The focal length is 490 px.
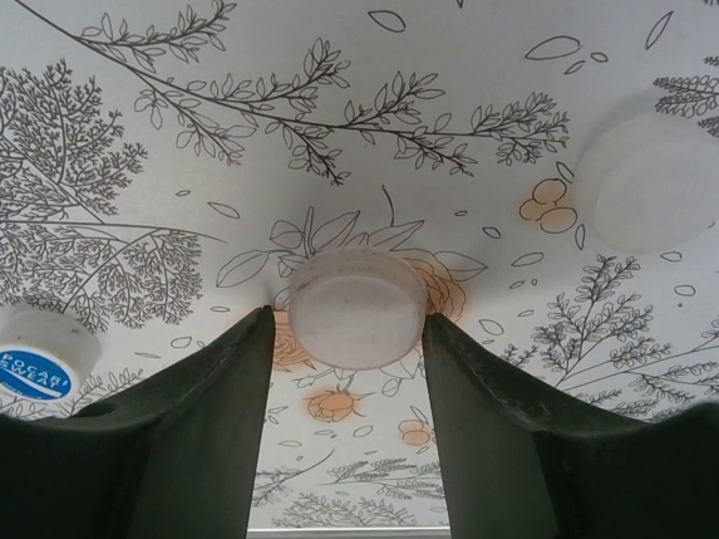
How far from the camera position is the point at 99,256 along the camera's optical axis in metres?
0.142

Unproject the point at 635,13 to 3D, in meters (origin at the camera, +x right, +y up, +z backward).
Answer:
(0.057, 0.052, -0.099)

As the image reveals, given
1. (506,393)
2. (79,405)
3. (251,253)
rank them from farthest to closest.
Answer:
(79,405), (251,253), (506,393)

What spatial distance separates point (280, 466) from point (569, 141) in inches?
6.77

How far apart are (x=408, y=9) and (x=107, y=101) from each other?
7.1 centimetres

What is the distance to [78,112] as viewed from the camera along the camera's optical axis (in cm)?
11.4

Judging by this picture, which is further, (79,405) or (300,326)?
(79,405)

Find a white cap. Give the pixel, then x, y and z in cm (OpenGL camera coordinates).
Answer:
(356, 309), at (-0.1, -1.1, -13.7)

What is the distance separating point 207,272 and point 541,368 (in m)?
0.114

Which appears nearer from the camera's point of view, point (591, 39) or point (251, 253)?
point (591, 39)

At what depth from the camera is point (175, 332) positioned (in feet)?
0.528

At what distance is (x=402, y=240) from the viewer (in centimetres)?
13.6

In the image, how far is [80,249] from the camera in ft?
0.459

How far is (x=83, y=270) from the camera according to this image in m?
0.145

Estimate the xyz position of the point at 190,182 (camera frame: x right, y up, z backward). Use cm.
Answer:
(-4.4, 2.2, -12.6)

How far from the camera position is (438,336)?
0.418 feet

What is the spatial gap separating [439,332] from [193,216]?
0.237 feet

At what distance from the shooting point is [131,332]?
0.161 m

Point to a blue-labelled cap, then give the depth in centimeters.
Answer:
(43, 358), 14.9 centimeters
